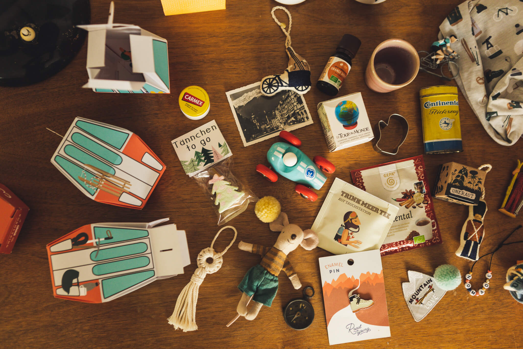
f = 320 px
Question: Does the paper gondola model near (115, 259) fit in 0.036 m of space side to side?
Answer: no

Question: How far away from the viewer does the macrame tassel keychain near (193, 286) sit?
Answer: 0.37 m

Question: The stuffed mouse doll near (272, 265) is how far from the camera?
Answer: 0.37 m

Question: depth of the paper gondola model near (115, 259)
Answer: 0.33 m

Question: What's the overall length of the macrame tassel keychain near (193, 286)?
Answer: 0.13 m

